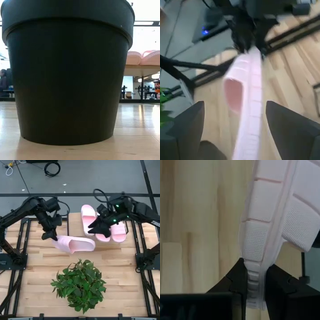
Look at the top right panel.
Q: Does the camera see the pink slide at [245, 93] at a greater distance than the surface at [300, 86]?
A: Nope
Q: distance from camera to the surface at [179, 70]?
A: 70 cm
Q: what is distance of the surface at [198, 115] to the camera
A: 8 cm
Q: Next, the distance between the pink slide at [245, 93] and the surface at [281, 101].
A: 36 cm
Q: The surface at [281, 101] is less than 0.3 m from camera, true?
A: Nope
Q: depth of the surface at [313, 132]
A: 7 cm
